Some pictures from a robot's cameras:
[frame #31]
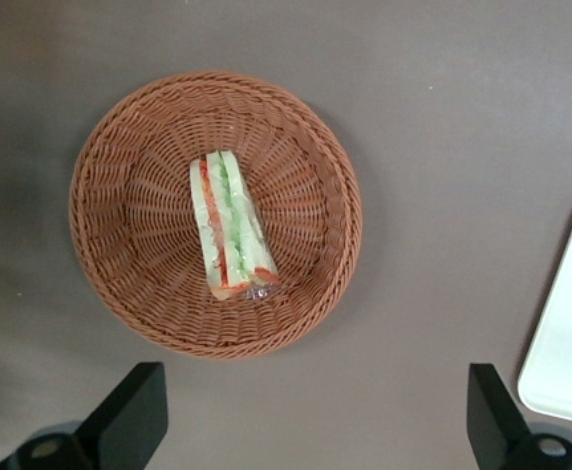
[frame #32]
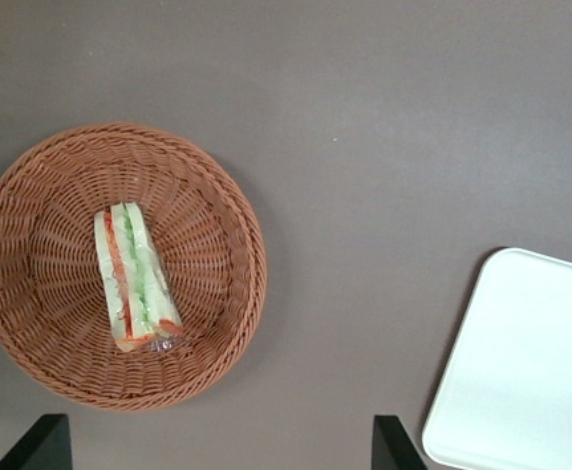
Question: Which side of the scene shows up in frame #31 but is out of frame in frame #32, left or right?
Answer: left

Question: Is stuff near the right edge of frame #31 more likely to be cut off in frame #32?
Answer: no

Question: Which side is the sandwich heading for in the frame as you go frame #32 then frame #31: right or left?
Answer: right

